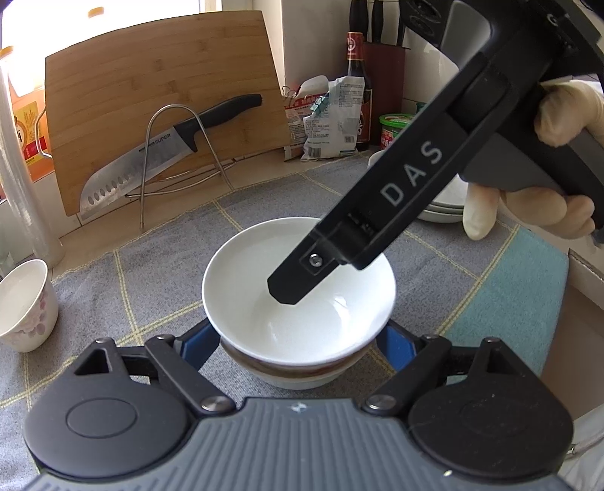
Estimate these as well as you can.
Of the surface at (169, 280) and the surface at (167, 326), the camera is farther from the surface at (169, 280).
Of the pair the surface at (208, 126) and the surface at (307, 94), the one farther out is the surface at (307, 94).
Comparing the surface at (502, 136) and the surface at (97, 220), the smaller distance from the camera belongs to the surface at (502, 136).
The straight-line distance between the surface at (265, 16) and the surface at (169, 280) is 53.4cm.
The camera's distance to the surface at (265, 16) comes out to 41.7cm.
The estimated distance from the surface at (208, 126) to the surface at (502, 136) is 35.0cm.
